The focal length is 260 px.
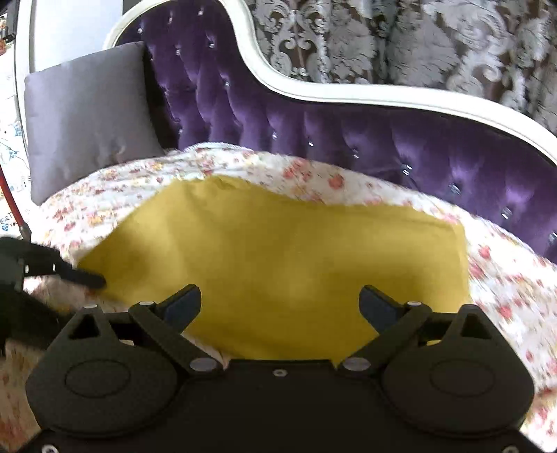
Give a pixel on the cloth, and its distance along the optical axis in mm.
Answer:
[285, 251], 271 mm

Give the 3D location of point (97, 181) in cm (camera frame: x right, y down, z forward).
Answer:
(-39.0, -9.5, 44.3)

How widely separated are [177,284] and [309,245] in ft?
0.47

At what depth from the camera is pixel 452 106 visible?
31.4cm

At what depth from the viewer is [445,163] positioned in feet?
1.10

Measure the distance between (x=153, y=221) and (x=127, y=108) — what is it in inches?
14.93

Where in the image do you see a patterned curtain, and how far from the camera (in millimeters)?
[400, 38], 332 millimeters

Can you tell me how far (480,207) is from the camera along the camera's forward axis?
31.3cm

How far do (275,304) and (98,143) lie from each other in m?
0.53

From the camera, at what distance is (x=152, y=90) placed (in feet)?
1.89

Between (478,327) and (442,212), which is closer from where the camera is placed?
(478,327)

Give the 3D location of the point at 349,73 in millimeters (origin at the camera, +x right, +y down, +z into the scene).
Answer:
(132, -297, 426)

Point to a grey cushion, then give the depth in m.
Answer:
(87, 115), 0.421 m

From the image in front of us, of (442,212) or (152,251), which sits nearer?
(152,251)

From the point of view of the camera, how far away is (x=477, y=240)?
282 mm

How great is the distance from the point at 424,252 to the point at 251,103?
0.47 m

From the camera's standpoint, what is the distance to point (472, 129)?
298 mm

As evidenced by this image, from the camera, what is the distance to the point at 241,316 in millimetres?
202

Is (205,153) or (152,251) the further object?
(205,153)

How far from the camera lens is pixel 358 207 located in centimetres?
34.6
